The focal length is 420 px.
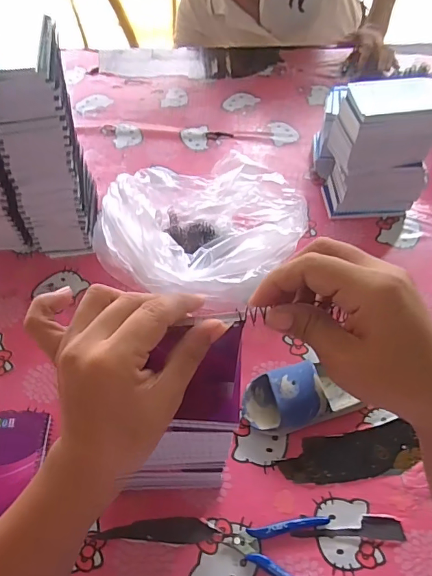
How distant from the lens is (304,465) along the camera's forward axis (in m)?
0.503

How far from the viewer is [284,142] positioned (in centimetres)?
94.6

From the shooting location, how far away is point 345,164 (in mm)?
718

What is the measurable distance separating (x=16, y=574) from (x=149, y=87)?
3.378 feet

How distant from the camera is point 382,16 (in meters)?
1.186

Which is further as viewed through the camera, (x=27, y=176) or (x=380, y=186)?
(x=380, y=186)

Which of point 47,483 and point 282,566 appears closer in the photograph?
point 47,483

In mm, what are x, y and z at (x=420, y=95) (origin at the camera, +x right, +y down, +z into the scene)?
(294, -264, 702)

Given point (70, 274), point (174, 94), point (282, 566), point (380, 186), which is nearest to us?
point (282, 566)

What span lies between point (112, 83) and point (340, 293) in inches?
39.46

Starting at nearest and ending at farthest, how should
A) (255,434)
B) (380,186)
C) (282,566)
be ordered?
(282,566), (255,434), (380,186)

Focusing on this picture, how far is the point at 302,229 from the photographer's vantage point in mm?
663

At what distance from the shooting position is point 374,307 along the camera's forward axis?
0.706 ft

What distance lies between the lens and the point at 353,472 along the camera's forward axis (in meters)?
0.499

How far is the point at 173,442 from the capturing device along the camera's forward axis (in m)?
0.424

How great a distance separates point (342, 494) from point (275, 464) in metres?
0.087

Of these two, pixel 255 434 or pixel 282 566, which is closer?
pixel 282 566

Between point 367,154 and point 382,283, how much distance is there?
1.815ft

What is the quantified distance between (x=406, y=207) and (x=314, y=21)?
0.670m

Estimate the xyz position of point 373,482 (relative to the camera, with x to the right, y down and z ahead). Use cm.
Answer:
(19.4, 24.2, 49.0)

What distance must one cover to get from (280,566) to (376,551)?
0.367 feet

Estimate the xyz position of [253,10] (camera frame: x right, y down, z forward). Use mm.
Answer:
(86, -652, 1208)

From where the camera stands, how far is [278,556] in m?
0.427
